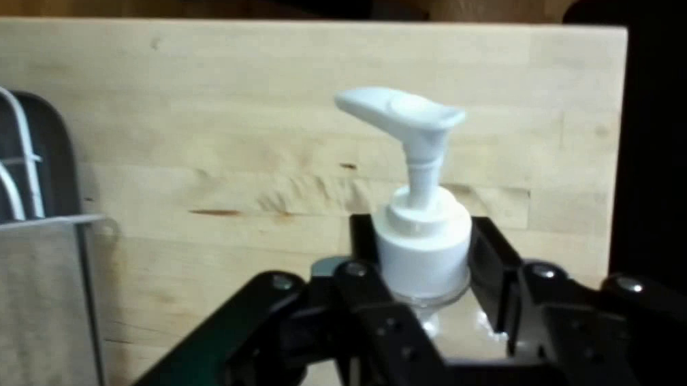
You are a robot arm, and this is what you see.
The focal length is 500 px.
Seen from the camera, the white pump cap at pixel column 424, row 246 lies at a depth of 15 centimeters.
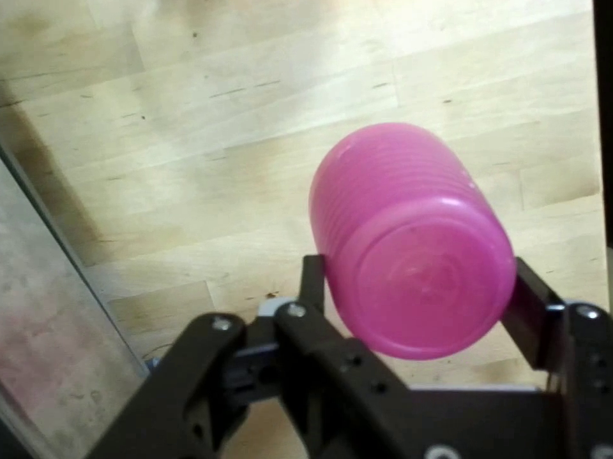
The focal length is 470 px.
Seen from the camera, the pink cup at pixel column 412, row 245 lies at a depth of 14 centimeters.
